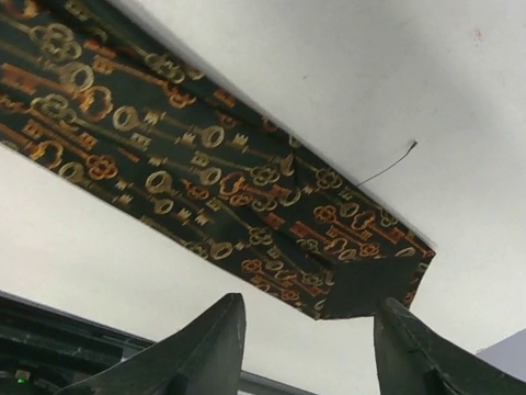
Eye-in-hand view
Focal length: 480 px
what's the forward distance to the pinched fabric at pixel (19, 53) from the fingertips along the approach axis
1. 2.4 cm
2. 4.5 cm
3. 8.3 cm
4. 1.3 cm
2. 4.5 cm
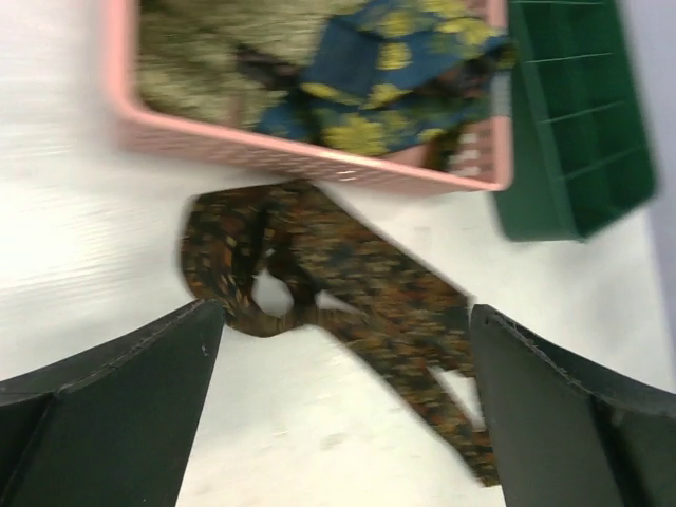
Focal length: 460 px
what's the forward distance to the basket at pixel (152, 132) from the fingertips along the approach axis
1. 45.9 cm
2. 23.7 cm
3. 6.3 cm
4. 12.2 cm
4. 12.2 cm
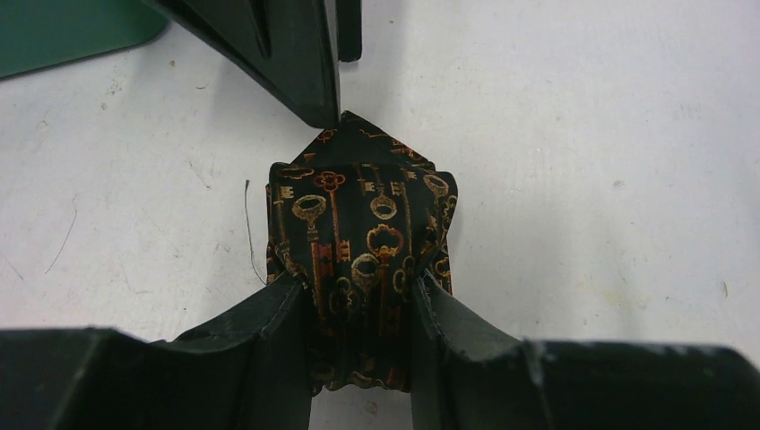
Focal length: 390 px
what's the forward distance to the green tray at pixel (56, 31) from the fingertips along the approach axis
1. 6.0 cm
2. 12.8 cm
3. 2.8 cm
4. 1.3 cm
2. 12.8 cm
